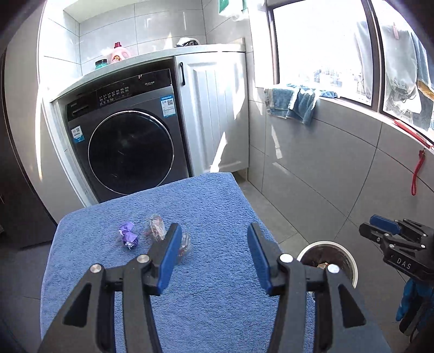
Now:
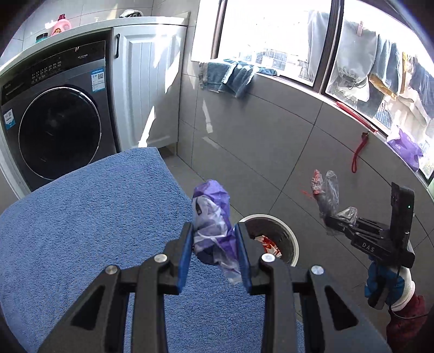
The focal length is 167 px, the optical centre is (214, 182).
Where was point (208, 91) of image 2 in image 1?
[276, 117]
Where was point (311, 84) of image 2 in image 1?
[369, 103]
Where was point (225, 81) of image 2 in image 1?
[291, 107]
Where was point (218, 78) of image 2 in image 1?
[284, 104]
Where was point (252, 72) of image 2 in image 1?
[315, 97]
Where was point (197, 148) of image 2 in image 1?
[267, 174]
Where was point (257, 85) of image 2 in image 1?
[321, 109]
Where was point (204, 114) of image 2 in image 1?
[273, 140]
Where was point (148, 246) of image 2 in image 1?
[220, 263]
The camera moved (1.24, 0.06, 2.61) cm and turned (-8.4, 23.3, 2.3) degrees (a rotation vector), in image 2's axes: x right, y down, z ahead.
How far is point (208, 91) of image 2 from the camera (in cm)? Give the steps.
Match in image 1: (276, 117)
Lens distortion: too large to triangulate
Depth by eye ~ 72.2 cm
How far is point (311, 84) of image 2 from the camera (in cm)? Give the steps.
Match in image 1: (369, 103)
Lens distortion: too large to triangulate
Depth by eye ~ 49.5 cm
